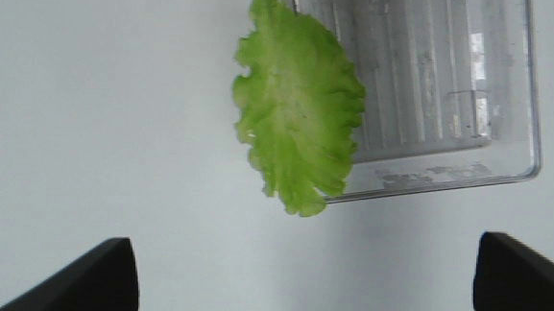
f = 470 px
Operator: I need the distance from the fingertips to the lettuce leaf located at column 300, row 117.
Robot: The distance from the fingertips to the lettuce leaf located at column 300, row 117 is 147 millimetres.
